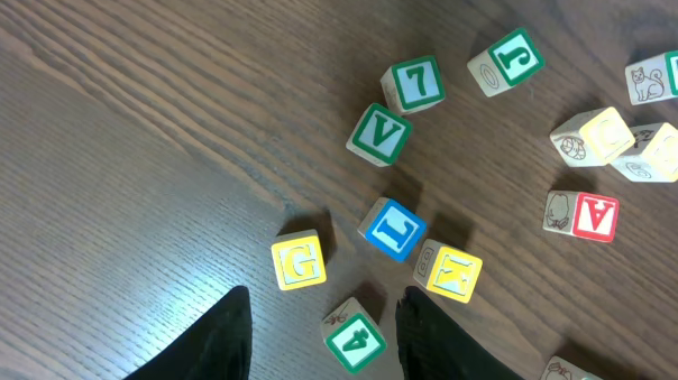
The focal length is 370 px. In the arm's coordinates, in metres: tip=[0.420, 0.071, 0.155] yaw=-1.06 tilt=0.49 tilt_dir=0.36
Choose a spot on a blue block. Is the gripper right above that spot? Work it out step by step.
Blue block: pixel (397, 229)
Spot straight below the gripper: (302, 239)
Gap right in the picture ~ 0.060 m
Gap up in the picture ~ 0.007 m
Picture right, in the arm's axes = (cos(yaw), sin(yaw)) = (cos(-1.06), sin(-1.06)) = (0.489, -0.872)
Picture up, in the arm's axes = (-sin(yaw), cos(yaw)) = (0.872, 0.489)
Move = gap right * picture right + gap up * picture up = 0.060 * (0.489, -0.872) + 0.007 * (0.872, 0.489) = (0.035, -0.049) m
New position = tip + move = (0.420, 0.071) + (0.035, -0.049) = (0.455, 0.022) m
Length of the move = sqrt(0.035**2 + (-0.049)**2) = 0.060 m
Lined up (within 0.02 m)? 0.060 >= 0.02, so no
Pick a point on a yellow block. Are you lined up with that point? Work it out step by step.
Yellow block: pixel (457, 266)
Spot straight below the gripper: (302, 239)
Gap right in the picture ~ 0.098 m
Gap up in the picture ~ -0.017 m
Picture right, in the arm's axes = (cos(yaw), sin(yaw)) = (cos(-1.06), sin(-1.06)) = (0.489, -0.872)
Picture up, in the arm's axes = (-sin(yaw), cos(yaw)) = (0.872, 0.489)
Move = gap right * picture right + gap up * picture up = 0.098 * (0.489, -0.872) + (-0.017) * (0.872, 0.489) = (0.033, -0.094) m
New position = tip + move = (0.420, 0.071) + (0.033, -0.094) = (0.453, -0.023) m
Length of the move = sqrt(0.033**2 + (-0.094)**2) = 0.100 m
Lined up (within 0.02 m)? 0.100 >= 0.02, so no
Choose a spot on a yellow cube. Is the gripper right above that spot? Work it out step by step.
Yellow cube: pixel (300, 268)
Spot straight below the gripper: (302, 239)
Gap right in the picture ~ -0.002 m
Gap up in the picture ~ -0.018 m
Picture right, in the arm's axes = (cos(yaw), sin(yaw)) = (cos(-1.06), sin(-1.06)) = (0.489, -0.872)
Picture up, in the arm's axes = (-sin(yaw), cos(yaw)) = (0.872, 0.489)
Move = gap right * picture right + gap up * picture up = -0.002 * (0.489, -0.872) + (-0.018) * (0.872, 0.489) = (-0.017, -0.007) m
New position = tip + move = (0.420, 0.071) + (-0.017, -0.007) = (0.403, 0.064) m
Length of the move = sqrt((-0.017)**2 + (-0.007)**2) = 0.018 m
Lined up (within 0.02 m)? 0.018 < 0.02, so yes
